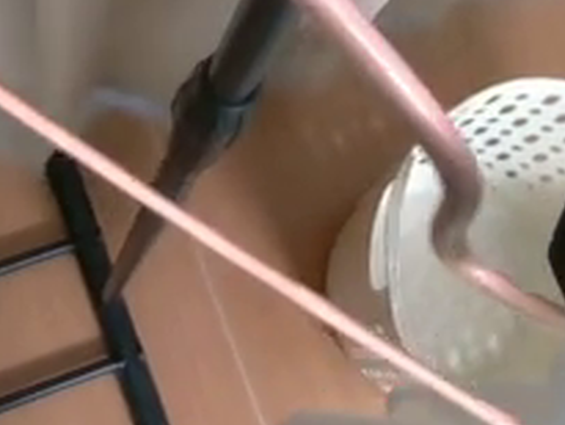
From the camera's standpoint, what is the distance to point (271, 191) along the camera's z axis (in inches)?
49.28

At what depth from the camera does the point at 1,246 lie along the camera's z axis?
1.15 metres

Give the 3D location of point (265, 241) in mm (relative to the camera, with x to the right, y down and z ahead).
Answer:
(-28, 41, 1235)

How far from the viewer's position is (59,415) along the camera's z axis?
1.12 metres

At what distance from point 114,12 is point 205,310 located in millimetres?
412

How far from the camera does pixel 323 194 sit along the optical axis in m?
1.27

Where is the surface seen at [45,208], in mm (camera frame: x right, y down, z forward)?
(-318, -5, 1173)

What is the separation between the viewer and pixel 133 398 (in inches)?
44.02

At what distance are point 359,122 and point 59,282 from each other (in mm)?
477

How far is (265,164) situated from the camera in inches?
49.59

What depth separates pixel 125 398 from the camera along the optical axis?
1.14 metres

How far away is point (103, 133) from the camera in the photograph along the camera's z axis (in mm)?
1213

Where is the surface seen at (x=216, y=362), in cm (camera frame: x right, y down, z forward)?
(-9.1, 19.9, 118.3)

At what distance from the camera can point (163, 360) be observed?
1.17 meters
